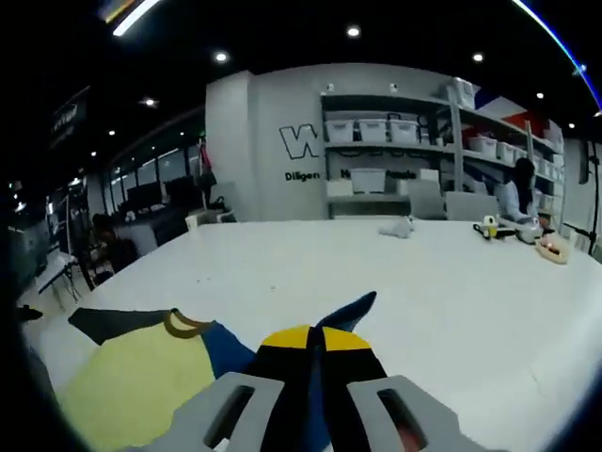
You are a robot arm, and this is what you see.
Looking through the camera, pixel <309, 281> is about 0.47 m away.
The distance from pixel <196, 180> to pixel <229, 126> is 0.86 m.
In the comparison between pixel <374, 227> and pixel <229, 126>, the closer to the camera is pixel <374, 227>.
Pixel <232, 110> is at a depth of 2.14 m.
Pixel <196, 180> sits 2.33 m from the camera.
The picture puts pixel <276, 100> at a depth of 2.25 m.
